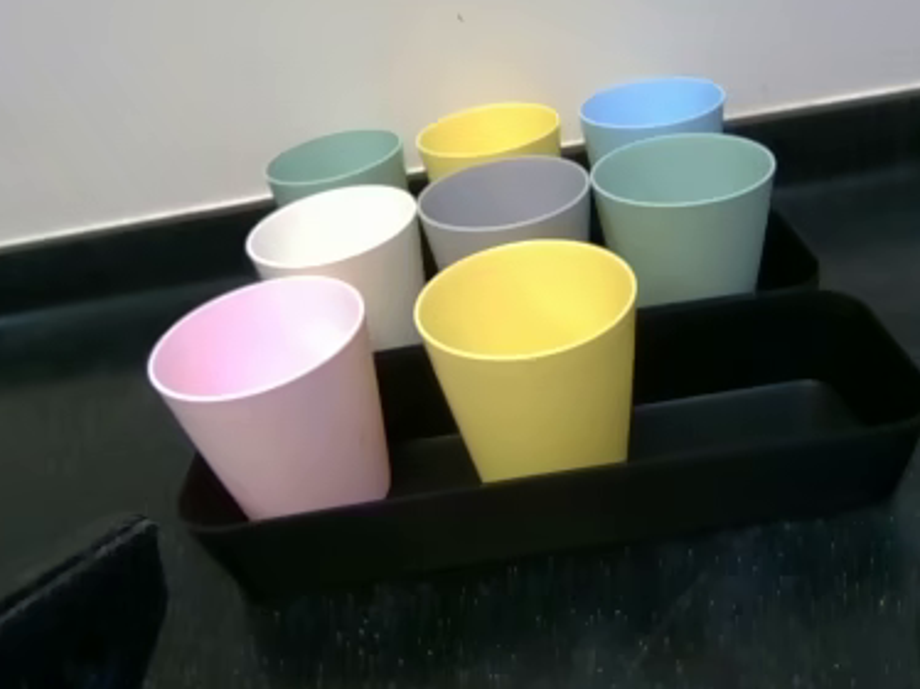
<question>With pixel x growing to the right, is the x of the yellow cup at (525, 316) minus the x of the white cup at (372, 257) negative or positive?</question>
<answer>positive</answer>
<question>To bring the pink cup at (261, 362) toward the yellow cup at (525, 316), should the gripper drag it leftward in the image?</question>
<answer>no</answer>
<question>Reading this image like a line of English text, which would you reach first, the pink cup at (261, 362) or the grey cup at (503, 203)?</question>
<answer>the pink cup</answer>
